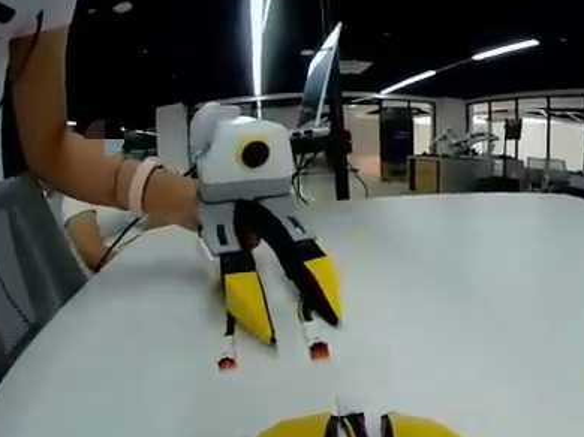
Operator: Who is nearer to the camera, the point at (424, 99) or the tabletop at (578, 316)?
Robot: The tabletop at (578, 316).
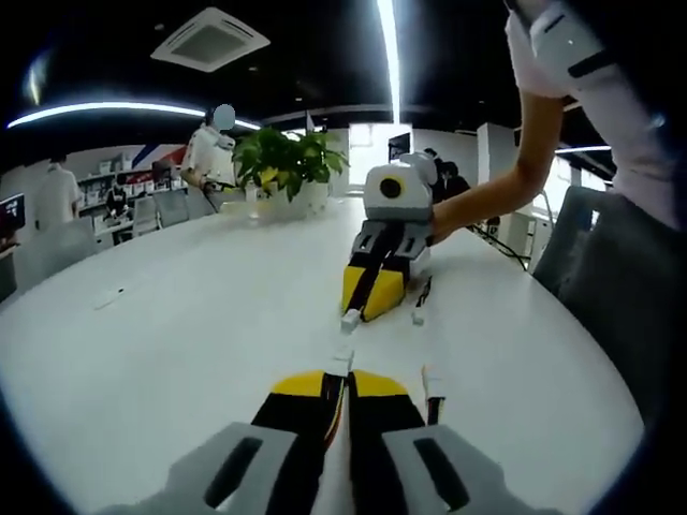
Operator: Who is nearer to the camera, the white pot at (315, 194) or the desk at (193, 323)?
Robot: The desk.
